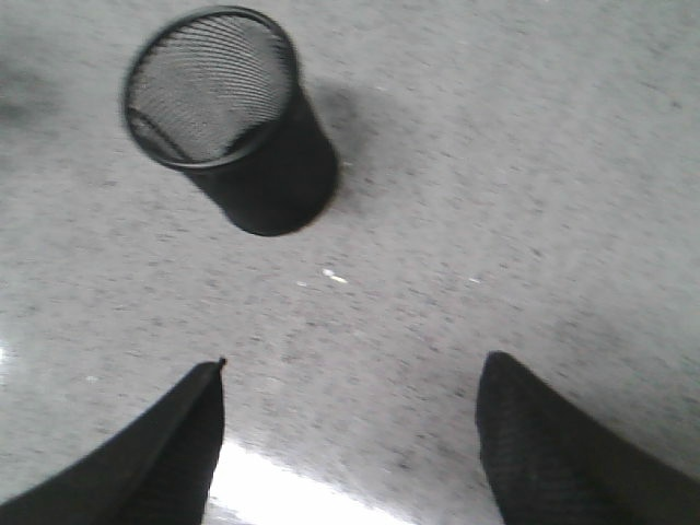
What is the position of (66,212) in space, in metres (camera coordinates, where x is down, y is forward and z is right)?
(-0.026, 0.363, -0.193)

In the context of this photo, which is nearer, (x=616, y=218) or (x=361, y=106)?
(x=616, y=218)

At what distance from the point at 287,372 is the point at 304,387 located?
1.3cm

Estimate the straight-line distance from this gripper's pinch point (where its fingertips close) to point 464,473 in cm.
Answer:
17.7

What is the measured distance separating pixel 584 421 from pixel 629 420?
0.21m

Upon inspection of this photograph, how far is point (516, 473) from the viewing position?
9.4 centimetres

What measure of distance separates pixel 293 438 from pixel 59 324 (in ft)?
0.55

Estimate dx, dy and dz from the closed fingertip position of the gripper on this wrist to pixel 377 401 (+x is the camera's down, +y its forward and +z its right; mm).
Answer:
(48, 168, 12)

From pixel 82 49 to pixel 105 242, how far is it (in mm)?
166

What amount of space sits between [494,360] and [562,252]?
0.676 feet

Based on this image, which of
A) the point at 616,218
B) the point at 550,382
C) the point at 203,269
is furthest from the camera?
the point at 203,269

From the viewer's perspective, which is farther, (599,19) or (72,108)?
(72,108)

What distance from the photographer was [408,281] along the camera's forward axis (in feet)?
1.00

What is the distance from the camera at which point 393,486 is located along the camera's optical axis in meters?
0.27

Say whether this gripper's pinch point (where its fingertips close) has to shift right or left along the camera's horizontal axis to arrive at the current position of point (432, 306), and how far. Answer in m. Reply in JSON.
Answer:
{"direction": "right", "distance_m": 0.043}

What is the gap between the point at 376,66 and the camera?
1.177 feet

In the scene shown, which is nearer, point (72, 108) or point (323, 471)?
point (323, 471)

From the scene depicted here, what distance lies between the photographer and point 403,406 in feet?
0.93

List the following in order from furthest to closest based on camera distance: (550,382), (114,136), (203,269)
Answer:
(114,136), (203,269), (550,382)

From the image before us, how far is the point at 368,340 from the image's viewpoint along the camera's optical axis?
297 millimetres

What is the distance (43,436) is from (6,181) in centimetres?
18.3

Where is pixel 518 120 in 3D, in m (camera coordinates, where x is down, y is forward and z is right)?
(-0.079, 0.326, 0.100)

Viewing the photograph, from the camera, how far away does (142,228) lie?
0.35 metres

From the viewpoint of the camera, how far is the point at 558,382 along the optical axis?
0.27m

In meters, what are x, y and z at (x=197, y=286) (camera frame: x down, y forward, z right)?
(0.021, 0.327, -0.096)

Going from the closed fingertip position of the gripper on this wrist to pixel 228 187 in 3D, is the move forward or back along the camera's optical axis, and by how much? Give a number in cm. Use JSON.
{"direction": "forward", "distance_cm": 14.5}

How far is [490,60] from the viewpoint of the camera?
13.54 inches
